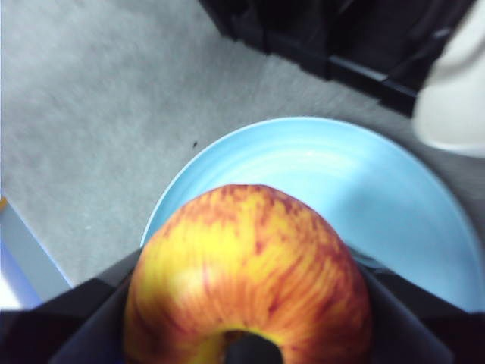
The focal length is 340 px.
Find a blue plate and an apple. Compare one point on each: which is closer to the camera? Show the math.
Blue plate: pixel (364, 189), depth ≈ 20.9 cm
Apple: pixel (246, 273), depth ≈ 7.5 cm
Comparison: 7.5 < 20.9
Closer: apple
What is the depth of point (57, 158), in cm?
31.8
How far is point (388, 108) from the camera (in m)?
0.222
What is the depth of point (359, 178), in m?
0.211
